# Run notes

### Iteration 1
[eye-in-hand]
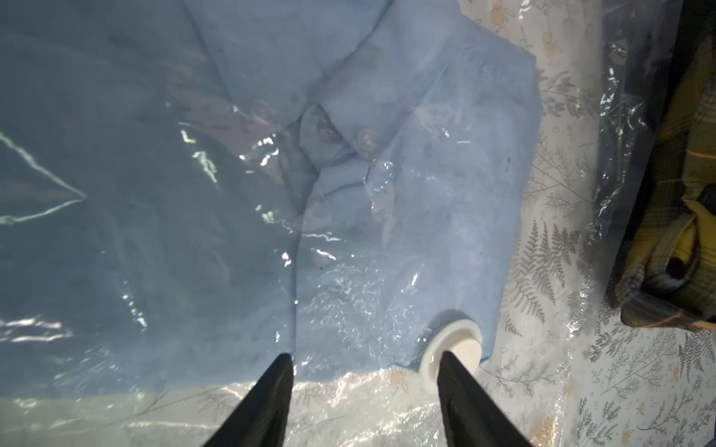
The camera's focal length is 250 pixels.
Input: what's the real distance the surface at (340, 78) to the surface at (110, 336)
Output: ~169 mm
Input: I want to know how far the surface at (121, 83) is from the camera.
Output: ~113 mm
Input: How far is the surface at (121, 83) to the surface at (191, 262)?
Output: ~83 mm

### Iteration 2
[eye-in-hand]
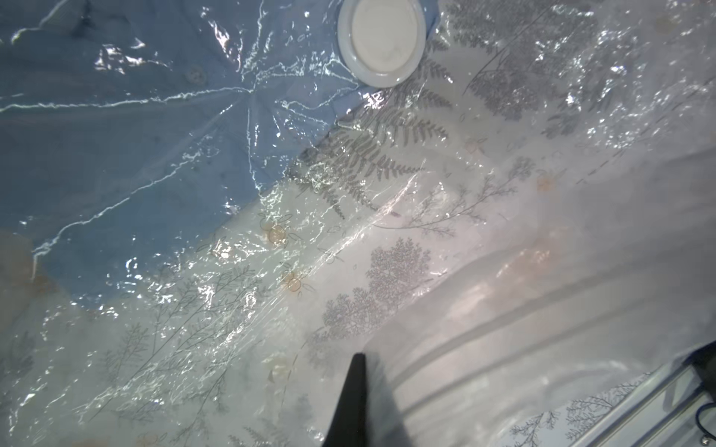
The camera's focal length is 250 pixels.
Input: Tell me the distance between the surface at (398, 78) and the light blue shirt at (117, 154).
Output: ~195 mm

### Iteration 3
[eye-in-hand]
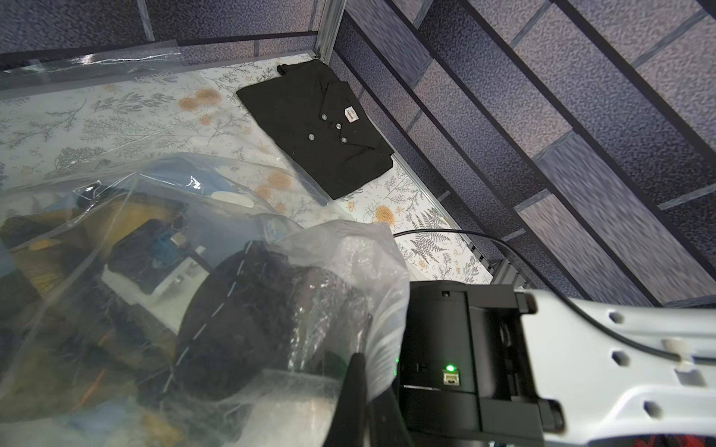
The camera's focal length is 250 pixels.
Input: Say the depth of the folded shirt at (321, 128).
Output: ~539 mm
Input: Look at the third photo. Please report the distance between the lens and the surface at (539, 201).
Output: ~519 mm
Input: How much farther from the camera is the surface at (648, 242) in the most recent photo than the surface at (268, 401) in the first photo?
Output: 362 mm
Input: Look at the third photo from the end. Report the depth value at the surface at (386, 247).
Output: ~156 mm
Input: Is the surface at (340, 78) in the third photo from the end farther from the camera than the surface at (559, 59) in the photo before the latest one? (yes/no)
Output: no
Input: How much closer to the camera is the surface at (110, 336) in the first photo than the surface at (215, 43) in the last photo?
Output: 388 mm
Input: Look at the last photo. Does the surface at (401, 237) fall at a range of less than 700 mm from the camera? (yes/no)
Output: yes
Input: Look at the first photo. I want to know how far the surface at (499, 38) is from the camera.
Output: ~181 mm
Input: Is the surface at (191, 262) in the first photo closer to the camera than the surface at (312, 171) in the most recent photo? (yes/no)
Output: yes
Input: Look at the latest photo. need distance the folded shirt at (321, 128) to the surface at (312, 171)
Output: ~111 mm
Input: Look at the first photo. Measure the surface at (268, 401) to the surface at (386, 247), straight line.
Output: ~100 mm
